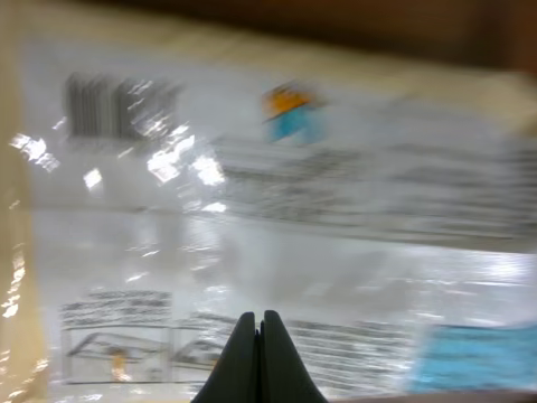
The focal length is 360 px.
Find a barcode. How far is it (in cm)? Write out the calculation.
Position in the image: (119, 110)
Endpoints: (65, 105), (172, 111)
Apparent size = sqrt((172 - 65)^2 + (111 - 105)^2) = 107 px
Real size ≈ 3.3 cm
Depth = focal length * real size / apparent size = 360 * 3.3 / 107 = 11.1 cm
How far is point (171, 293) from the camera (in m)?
0.131
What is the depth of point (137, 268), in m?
0.127
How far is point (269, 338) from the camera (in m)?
0.076
